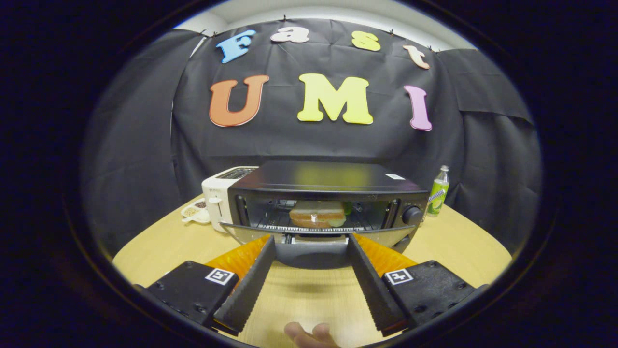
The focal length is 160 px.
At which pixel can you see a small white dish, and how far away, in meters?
(195, 211), 0.390 meters

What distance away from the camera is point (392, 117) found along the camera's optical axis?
2.085 feet

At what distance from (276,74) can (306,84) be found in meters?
0.169

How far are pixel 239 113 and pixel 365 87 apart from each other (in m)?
0.627

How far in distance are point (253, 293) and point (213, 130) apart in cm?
77.5

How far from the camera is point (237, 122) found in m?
0.609

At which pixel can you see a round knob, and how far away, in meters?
[412,215], 0.207 meters

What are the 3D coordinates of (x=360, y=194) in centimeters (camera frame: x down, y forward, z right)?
(2.1, 20.6, 6.4)

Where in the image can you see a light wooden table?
(159, 246)

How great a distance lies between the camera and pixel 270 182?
23.3cm

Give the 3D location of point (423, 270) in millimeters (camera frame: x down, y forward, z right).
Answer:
(61, 60, 65)

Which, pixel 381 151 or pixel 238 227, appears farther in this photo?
pixel 381 151

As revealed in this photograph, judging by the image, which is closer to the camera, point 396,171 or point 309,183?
point 309,183

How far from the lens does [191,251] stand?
0.238m

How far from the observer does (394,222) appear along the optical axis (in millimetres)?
226

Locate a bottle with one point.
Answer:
(438, 191)

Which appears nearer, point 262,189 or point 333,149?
point 262,189

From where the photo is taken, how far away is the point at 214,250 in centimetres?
26.2

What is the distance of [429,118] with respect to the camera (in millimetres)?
633

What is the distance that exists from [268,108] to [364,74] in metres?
0.549

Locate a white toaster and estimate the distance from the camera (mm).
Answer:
[217,198], 303 mm

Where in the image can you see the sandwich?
(316,215)

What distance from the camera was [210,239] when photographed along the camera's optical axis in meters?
0.295
